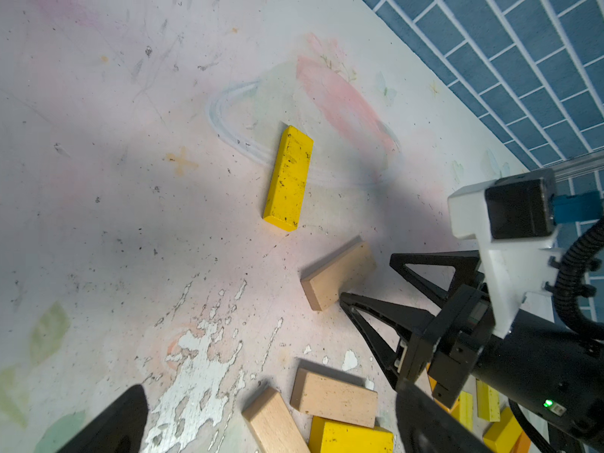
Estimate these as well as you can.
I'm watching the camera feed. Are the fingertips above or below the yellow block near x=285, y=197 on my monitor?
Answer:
below
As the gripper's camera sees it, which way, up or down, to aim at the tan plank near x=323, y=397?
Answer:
down
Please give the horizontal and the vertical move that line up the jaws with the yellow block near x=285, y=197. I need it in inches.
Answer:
0.5 inches to the right, then 0.8 inches up
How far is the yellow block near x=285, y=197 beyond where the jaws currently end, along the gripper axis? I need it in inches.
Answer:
6.2 inches
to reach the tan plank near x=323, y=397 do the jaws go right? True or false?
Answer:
true
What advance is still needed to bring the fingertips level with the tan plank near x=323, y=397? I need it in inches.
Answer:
2.9 inches
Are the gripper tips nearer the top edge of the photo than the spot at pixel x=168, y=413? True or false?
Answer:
true
